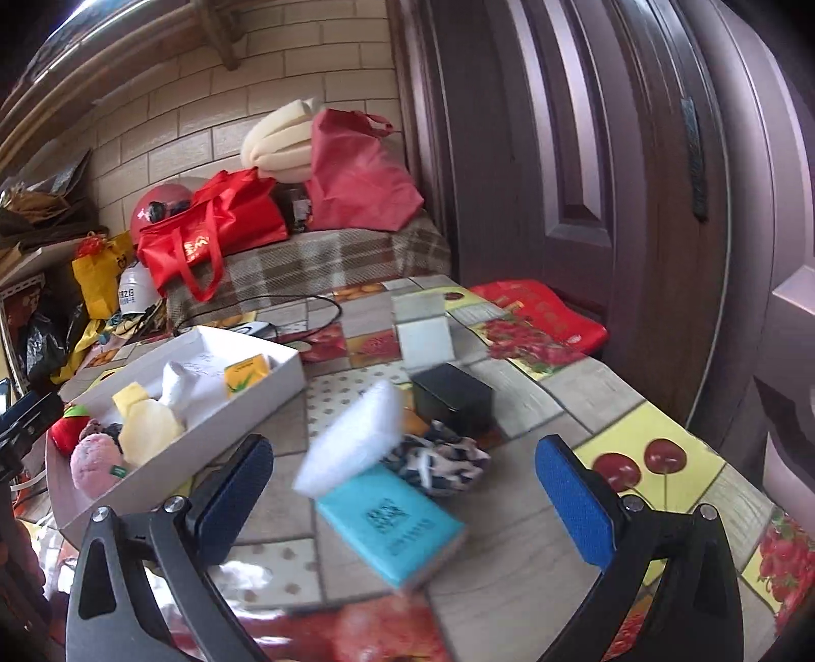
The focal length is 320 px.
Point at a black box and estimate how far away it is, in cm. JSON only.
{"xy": [454, 397], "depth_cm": 22.8}
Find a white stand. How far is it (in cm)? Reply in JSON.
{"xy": [423, 331], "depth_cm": 33.7}
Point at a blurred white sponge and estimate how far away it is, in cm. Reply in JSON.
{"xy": [352, 443], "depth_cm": 16.7}
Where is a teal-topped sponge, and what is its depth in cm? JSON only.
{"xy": [392, 520], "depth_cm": 14.4}
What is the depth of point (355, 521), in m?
0.146
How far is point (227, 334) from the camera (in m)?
0.375
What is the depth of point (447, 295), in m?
0.529
